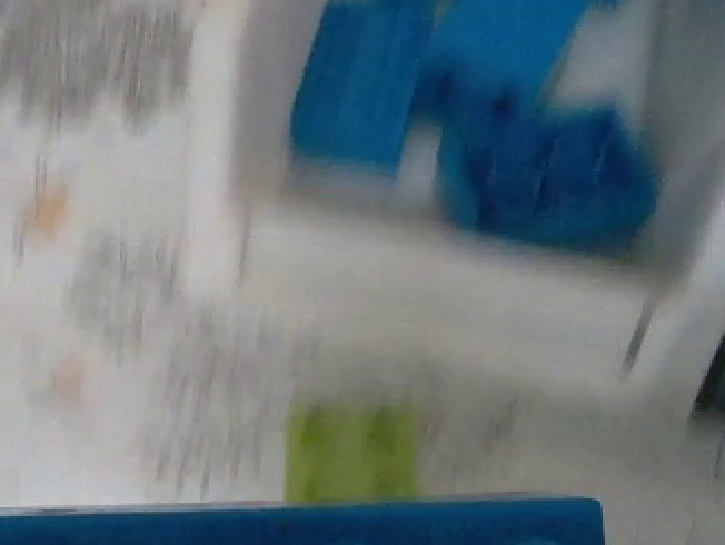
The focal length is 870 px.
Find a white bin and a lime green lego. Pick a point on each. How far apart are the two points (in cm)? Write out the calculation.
White bin: at (708, 54), depth ≈ 20.6 cm
Lime green lego: at (348, 454), depth ≈ 21.4 cm
Offset across the image ≈ 12.9 cm
Depth offset = 21.4 - 20.6 = 0.8 cm
Total distance = sqrt(offset across the image^2 + depth offset^2) = sqrt(12.9^2 + 0.8^2) = 12.9 cm
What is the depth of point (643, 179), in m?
0.219
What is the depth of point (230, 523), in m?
0.078
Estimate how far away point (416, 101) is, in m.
0.241
